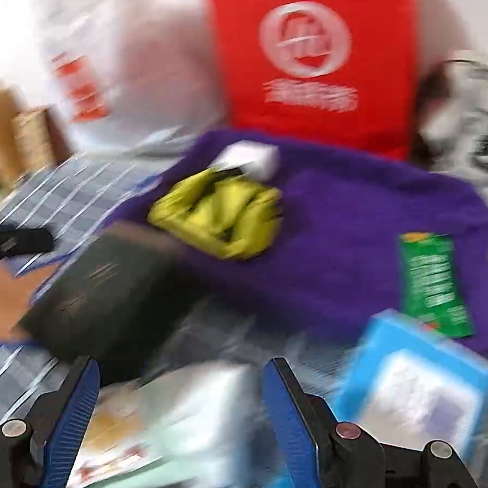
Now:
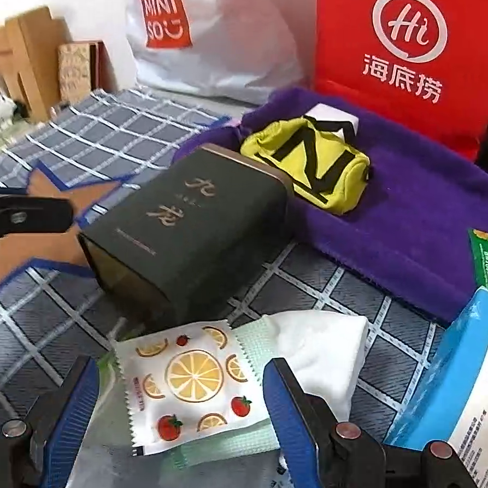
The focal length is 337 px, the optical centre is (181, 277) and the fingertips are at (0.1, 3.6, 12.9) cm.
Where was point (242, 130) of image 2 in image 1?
[160, 191]
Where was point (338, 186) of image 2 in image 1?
[242, 232]
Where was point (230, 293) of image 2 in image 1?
[146, 354]
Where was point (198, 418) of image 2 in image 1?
[105, 463]
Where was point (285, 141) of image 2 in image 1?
[199, 194]
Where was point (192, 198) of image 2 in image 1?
[101, 279]
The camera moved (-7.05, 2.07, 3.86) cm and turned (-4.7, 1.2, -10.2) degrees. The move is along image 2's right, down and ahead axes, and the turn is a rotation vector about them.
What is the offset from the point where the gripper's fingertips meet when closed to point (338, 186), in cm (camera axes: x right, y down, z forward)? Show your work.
In image 1: (242, 232)
Lens distortion: too large to triangulate
Depth by eye ≈ 24.2 cm
Right of the camera ≈ 12.6 cm
Down from the camera ≈ -7.3 cm
From the fingertips = (right, down, depth) − fingertips = (12.6, -7.3, 24.2) − (0.1, 3.6, 12.9) = (12.5, -10.9, 11.3) cm
Is that point where the fingertips would close? no
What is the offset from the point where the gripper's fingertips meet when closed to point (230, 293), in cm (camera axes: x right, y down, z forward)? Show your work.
In image 1: (146, 354)
Lens distortion: small
Corrected for the turn = (146, 354) rotated by (4.7, -1.2, 10.2) degrees = (129, 318)
Parallax in x = 129 − 230 = -101 px
Pixels from centre = 129 − 181 = -52 px
Depth = (focal length × move right − pixels from centre × move ahead) ÷ parallax = (337 × (-7.05) − (-52) × 3.86) ÷ (-101) = (-2375.85 − (-200.72)) ÷ (-101) = -2175.13 ÷ (-101) = 21.5 cm
Right of the camera = (x − centre x) × depth ÷ focal length = (230 − 181) × 21.5 ÷ 337 = 3.1 cm
Down from the camera = (y − centre y) × depth ÷ focal length = (293 − 277) × 21.5 ÷ 337 = 1.0 cm
From the fingertips = (right, down, depth) − fingertips = (3.1, 1.0, 21.5) − (0.1, 3.6, 12.9) = (3.0, -2.6, 8.6) cm
Is that point where the fingertips would close? no
